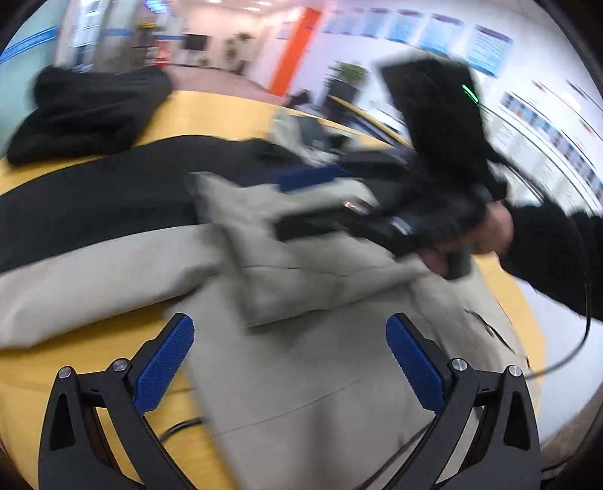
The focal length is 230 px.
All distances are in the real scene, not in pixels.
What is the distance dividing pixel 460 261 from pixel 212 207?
0.690 ft

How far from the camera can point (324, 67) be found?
10.493ft

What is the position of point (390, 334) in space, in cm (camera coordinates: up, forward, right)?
(-4.3, 10.1, 4.9)

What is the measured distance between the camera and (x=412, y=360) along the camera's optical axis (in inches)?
3.02

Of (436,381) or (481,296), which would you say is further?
(481,296)

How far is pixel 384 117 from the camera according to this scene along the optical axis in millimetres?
2292

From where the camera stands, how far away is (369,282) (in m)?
0.204

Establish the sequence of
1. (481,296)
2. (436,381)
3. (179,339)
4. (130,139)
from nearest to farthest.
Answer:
1. (436,381)
2. (179,339)
3. (130,139)
4. (481,296)

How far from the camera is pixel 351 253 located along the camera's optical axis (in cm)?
21.9

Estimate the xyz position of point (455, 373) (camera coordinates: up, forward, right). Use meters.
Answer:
(-0.043, 0.055, 0.056)

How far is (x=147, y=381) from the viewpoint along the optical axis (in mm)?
61

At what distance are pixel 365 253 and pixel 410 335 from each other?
149 millimetres

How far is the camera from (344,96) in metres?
2.463

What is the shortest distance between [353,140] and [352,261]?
0.378m

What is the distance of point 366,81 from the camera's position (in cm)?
228.3

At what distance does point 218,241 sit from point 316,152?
0.292 meters

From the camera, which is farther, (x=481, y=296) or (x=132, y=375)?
(x=481, y=296)

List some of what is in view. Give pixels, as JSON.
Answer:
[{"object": "beige jacket", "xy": [302, 271]}]
